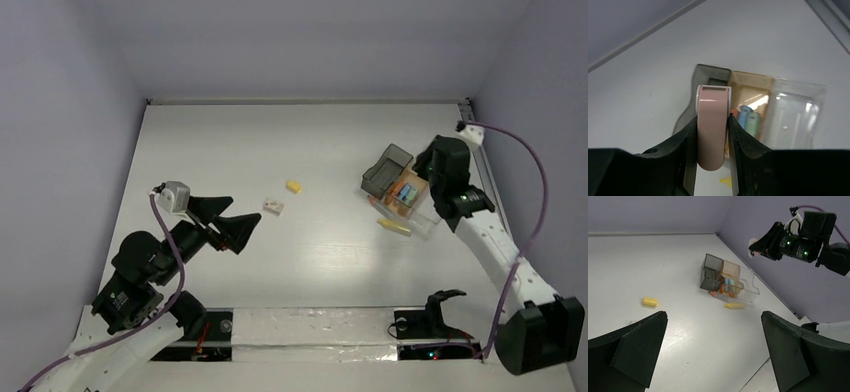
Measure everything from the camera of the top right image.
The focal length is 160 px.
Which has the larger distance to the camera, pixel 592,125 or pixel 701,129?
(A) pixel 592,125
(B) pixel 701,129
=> A
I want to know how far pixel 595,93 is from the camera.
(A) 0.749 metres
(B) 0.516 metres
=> B
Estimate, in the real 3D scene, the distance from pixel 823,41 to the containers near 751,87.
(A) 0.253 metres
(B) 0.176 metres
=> B
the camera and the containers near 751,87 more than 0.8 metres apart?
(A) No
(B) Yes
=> A
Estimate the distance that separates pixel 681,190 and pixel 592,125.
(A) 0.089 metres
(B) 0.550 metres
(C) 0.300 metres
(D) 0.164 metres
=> B
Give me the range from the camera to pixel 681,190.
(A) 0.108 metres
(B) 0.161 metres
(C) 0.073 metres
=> C
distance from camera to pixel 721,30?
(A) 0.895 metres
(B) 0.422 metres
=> B
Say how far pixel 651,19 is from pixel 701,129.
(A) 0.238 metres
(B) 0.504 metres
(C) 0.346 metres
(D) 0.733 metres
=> B
